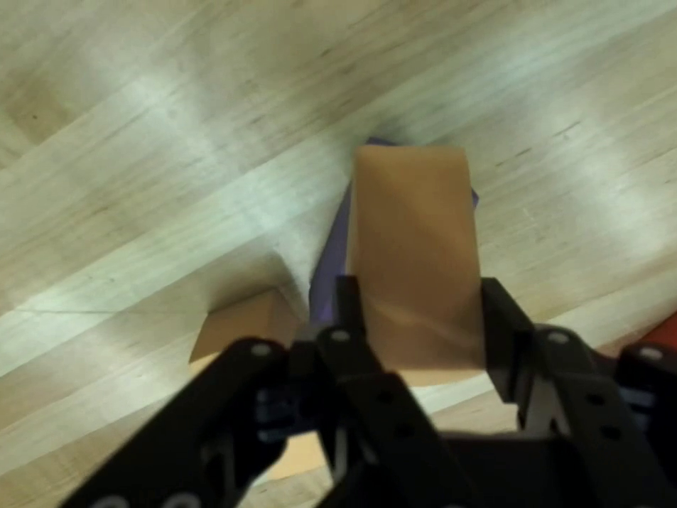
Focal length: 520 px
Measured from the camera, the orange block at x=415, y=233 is 16 cm away.
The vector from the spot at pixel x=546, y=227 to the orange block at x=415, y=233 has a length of 9 cm.
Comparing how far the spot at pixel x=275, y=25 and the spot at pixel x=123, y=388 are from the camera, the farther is the spot at pixel x=123, y=388.
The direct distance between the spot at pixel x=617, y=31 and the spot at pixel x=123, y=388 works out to 27 cm.
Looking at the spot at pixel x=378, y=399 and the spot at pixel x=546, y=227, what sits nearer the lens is the spot at pixel x=378, y=399.
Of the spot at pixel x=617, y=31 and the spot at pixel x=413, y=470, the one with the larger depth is the spot at pixel x=617, y=31.
